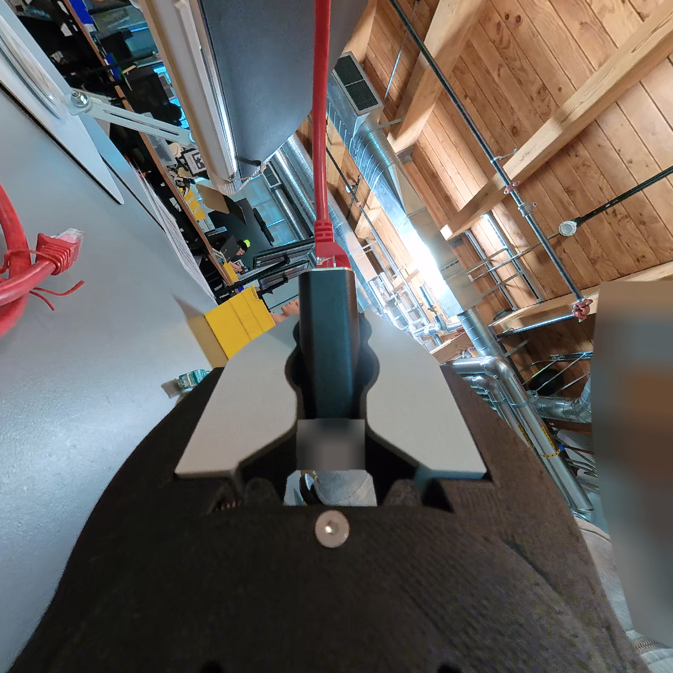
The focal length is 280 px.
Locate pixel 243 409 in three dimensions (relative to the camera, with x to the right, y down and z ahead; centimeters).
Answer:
(-2.6, 2.0, 7.8)

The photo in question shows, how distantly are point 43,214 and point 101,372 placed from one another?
0.11m

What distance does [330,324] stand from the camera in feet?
0.33

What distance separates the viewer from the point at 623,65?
1.50m

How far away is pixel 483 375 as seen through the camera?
2924 millimetres

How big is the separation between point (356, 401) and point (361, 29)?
4.62 m

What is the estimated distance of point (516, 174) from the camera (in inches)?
87.57

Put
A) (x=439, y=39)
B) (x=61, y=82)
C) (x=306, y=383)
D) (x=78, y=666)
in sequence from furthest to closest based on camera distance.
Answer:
(x=439, y=39)
(x=61, y=82)
(x=306, y=383)
(x=78, y=666)

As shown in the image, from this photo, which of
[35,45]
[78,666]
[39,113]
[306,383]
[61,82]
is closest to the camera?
[78,666]

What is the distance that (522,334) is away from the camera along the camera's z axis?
3365 millimetres

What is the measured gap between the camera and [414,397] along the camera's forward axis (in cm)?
8.2

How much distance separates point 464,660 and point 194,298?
545mm

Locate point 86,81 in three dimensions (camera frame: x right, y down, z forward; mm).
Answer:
(-2301, -2349, 2598)

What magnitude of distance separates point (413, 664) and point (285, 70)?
0.51 m

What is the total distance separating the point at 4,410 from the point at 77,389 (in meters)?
0.04

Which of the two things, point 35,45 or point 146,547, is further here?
point 35,45

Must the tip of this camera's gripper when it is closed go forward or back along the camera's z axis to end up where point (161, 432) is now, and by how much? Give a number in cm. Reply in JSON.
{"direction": "back", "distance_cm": 7.3}

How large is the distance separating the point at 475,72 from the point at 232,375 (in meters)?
3.57

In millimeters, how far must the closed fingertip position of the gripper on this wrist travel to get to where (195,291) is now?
496

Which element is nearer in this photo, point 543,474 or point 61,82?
point 543,474

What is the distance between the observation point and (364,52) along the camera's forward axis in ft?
11.26

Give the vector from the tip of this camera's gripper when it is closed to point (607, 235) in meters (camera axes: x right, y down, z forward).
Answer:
(2.127, -0.787, 2.072)

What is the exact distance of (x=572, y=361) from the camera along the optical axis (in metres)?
2.96

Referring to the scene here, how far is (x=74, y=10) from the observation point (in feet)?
9.18

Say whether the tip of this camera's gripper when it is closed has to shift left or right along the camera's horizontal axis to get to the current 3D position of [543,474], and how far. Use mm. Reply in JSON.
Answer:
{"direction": "right", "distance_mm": 47}

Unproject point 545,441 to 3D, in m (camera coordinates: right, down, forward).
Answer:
(1.892, 0.949, 2.560)

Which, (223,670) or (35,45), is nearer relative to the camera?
(223,670)
